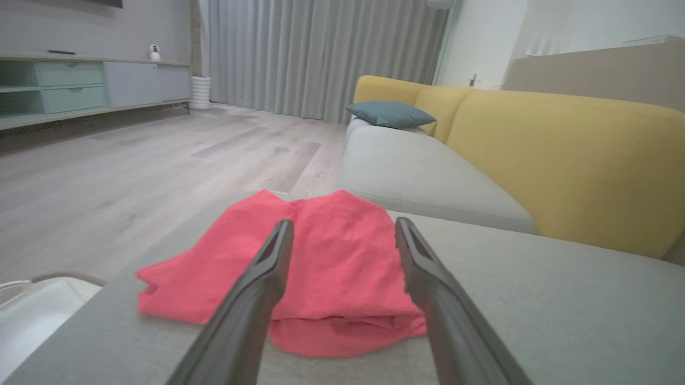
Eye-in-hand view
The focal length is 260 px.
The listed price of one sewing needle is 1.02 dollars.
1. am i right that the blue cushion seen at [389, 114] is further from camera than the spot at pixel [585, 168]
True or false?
True
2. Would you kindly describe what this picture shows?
The picture shows a living room viewed from behind a dark two-fingered gripper, with a red piece of fabric lying on a grey seat, a yellow-backed sofa, a low cabinet and grey curtains.
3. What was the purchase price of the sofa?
Cannot be determined from the photo
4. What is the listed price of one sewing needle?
The listed price is 1.02 dollars.
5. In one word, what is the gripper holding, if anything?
Nothing
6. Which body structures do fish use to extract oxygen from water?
Their gills
